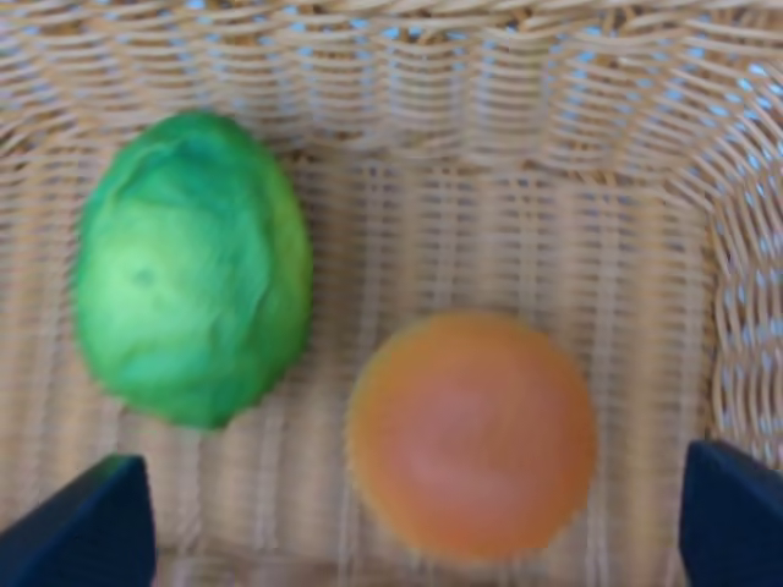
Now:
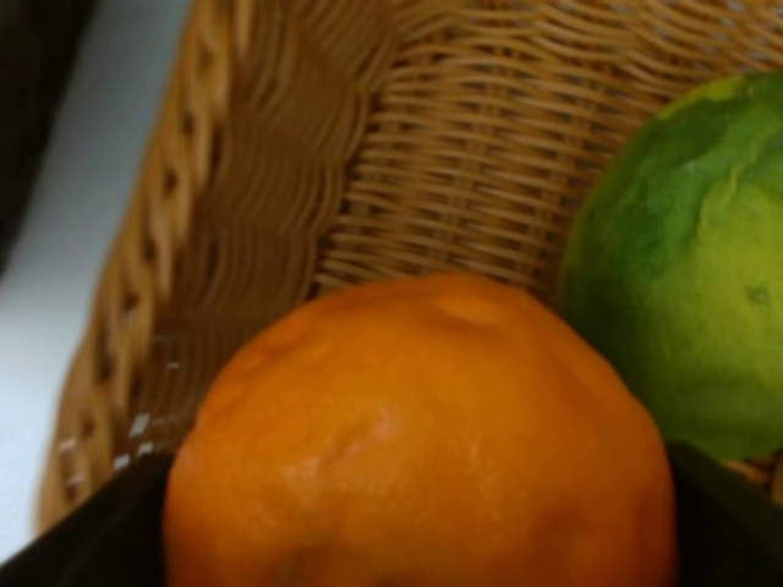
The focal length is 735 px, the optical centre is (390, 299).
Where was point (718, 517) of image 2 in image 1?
on the gripper
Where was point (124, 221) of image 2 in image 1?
out of view
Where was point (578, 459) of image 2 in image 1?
out of view
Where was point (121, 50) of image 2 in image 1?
out of view
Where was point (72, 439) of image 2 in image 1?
out of view
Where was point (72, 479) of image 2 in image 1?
out of view
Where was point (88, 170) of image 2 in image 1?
out of view
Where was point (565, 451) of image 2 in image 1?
out of view
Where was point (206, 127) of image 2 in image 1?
out of view
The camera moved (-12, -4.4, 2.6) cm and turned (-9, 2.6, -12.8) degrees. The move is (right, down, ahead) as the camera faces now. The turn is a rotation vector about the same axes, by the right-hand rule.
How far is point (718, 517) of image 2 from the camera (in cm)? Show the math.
Match in image 1: it moves with the camera, so can't triangulate
Depth by eye ≈ 9.8 cm
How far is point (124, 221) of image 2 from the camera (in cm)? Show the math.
Match in image 1: out of view, so can't triangulate
Depth by eye ≈ 15.5 cm
